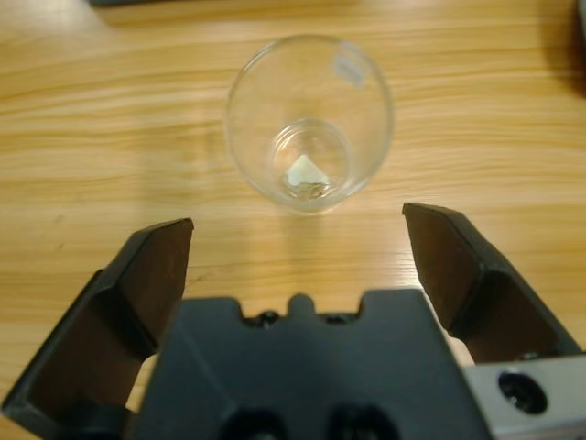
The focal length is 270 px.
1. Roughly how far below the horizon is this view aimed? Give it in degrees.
84
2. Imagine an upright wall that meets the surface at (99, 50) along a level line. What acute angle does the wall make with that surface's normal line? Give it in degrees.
0
